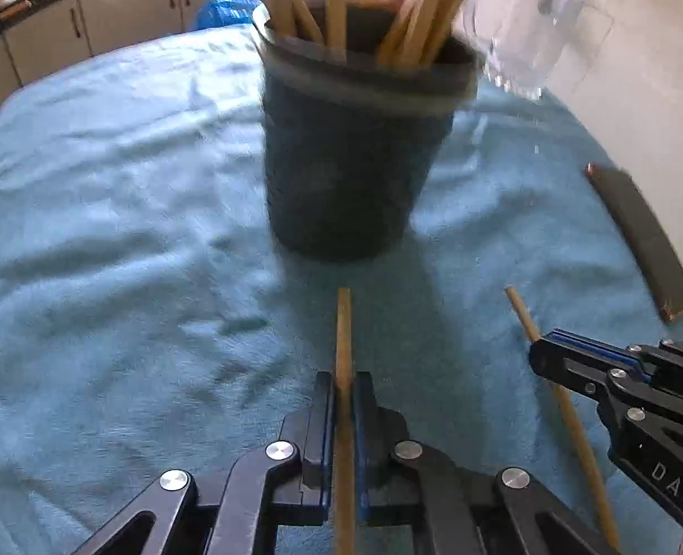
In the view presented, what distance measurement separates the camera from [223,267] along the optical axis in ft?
0.511

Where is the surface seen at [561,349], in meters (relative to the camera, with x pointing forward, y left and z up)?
(0.127, -0.097, -0.031)

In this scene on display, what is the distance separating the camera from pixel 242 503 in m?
0.056

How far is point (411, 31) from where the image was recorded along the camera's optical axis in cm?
11.0

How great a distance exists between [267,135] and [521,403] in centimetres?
16.3

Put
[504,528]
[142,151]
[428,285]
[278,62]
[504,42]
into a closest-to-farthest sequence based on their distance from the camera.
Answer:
[504,528], [278,62], [428,285], [142,151], [504,42]

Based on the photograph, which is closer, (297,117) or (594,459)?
(297,117)

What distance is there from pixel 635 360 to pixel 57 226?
30.9 cm

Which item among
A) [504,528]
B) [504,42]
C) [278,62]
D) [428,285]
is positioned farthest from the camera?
[504,42]

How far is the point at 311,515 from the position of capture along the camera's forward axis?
0.063 meters

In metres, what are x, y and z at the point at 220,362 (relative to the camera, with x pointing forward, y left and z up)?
(0.134, 0.050, -0.035)

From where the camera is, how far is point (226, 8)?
53.8cm

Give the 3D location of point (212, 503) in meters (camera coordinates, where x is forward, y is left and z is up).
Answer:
(0.059, 0.028, -0.049)

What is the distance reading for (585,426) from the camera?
0.137 meters

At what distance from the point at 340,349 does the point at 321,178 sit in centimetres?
6.7

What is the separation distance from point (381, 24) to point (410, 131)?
68 mm

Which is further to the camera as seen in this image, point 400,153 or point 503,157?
point 503,157

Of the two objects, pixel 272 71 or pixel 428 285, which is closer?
pixel 272 71

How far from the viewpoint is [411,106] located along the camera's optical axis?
90 millimetres

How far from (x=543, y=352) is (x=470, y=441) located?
0.173 feet

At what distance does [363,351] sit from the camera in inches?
5.73

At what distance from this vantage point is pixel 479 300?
0.548 feet

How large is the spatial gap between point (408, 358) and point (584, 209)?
20.7 cm
